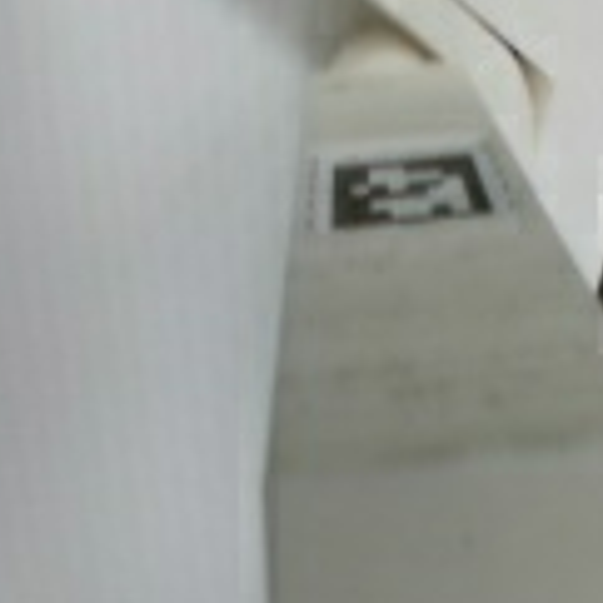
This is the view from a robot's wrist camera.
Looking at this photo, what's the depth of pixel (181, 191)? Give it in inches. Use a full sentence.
The estimated depth of pixel (181, 191) from the camera is 7.4in.

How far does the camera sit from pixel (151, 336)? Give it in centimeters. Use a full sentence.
Seen from the camera, pixel (151, 336) lies at a depth of 19.4cm.

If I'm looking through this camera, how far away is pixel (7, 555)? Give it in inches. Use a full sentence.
From the lens, pixel (7, 555) is about 8.0in away.

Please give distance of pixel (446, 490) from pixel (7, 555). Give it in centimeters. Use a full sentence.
Taking depth into account, pixel (446, 490) and pixel (7, 555) are 16.2cm apart.

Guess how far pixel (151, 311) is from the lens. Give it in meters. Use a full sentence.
Measured from the camera, pixel (151, 311) is 0.193m away.

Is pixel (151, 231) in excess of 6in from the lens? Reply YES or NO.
YES

